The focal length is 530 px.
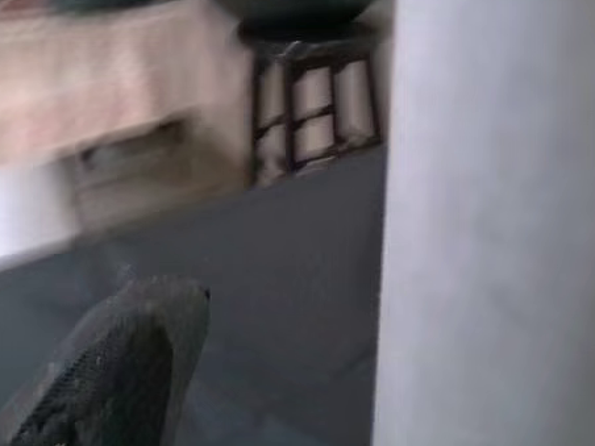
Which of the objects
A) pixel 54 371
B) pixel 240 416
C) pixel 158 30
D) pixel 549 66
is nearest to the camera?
pixel 549 66

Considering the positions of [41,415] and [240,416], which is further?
[240,416]

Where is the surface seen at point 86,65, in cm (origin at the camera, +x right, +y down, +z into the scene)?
(-35.7, -26.9, 92.5)

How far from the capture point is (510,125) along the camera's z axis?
54 millimetres

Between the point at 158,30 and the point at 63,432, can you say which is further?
the point at 158,30

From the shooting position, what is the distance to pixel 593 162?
1.98 inches

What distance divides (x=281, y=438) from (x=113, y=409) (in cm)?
15.1

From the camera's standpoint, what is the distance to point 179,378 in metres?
0.08

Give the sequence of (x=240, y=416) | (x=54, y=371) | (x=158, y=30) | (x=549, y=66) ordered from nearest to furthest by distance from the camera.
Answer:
(x=549, y=66)
(x=54, y=371)
(x=240, y=416)
(x=158, y=30)

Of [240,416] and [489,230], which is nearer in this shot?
[489,230]

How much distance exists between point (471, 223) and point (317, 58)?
34.75 inches

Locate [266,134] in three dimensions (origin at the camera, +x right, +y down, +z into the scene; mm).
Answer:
(-60, -178, 1082)

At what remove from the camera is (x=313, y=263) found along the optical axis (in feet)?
0.97

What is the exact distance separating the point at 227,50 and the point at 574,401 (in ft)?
3.61

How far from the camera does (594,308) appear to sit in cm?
5.6

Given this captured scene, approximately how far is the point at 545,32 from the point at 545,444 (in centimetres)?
5.0

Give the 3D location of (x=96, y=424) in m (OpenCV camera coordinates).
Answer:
(-0.024, 0.025, 0.066)

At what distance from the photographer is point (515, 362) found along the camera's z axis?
6.6 centimetres

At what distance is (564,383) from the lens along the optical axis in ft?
0.21

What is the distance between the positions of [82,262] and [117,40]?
2.404 feet

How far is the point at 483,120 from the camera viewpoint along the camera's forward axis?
55 millimetres

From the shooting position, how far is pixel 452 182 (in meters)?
0.06
